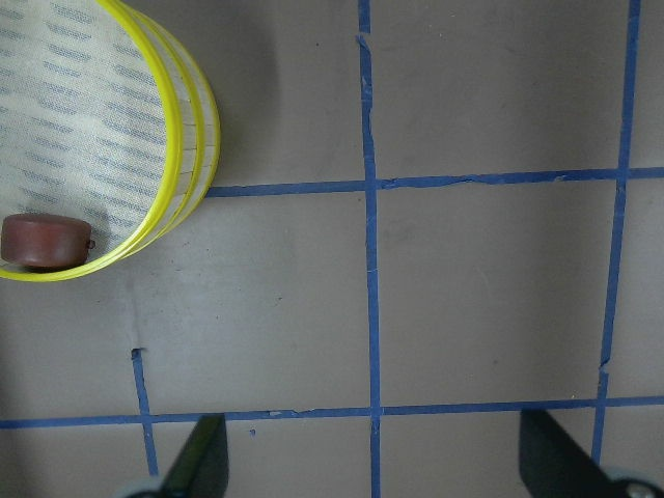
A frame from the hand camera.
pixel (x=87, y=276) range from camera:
481 mm
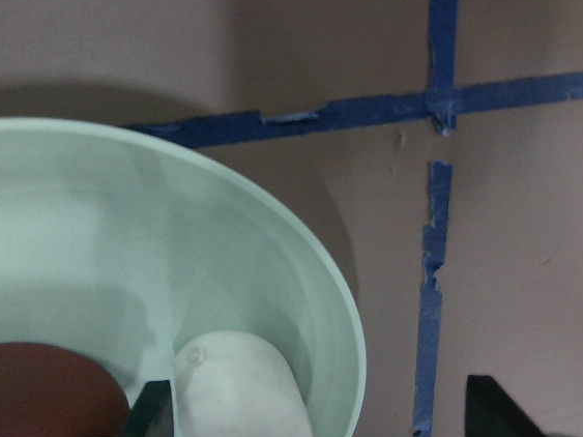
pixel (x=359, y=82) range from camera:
156 mm
